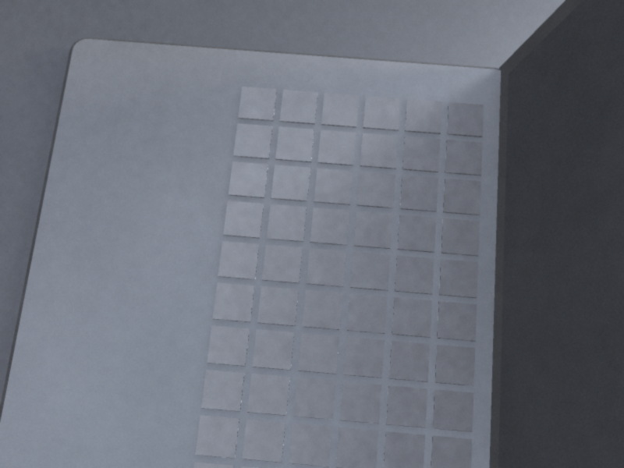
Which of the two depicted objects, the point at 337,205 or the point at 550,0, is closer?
the point at 337,205

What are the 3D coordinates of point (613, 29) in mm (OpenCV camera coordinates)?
(111, -75, 378)

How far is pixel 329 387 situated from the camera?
0.42 meters

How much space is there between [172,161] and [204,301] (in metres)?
0.07

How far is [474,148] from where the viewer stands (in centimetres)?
46.1

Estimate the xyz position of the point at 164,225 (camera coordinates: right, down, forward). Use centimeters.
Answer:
(-6.4, -0.4, 45.0)

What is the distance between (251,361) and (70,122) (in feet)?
0.46

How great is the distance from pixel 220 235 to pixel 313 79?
86 millimetres

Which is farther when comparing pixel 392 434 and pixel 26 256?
pixel 26 256

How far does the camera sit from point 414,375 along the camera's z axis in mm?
425

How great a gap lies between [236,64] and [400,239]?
11.4 cm

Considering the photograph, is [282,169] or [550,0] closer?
[282,169]

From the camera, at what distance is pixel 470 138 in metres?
0.46

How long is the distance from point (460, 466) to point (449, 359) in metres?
0.04

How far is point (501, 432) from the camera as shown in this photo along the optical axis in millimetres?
406

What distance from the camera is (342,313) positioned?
1.429ft

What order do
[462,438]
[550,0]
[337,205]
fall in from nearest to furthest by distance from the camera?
[462,438] < [337,205] < [550,0]

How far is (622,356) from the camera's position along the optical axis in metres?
0.33

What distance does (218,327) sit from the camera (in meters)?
0.43

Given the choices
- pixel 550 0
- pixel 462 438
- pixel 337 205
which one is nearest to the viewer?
pixel 462 438

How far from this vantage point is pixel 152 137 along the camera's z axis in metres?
0.47

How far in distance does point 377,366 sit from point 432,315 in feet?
0.11

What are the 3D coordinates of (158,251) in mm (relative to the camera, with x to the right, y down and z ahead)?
(-67, 8, 446)
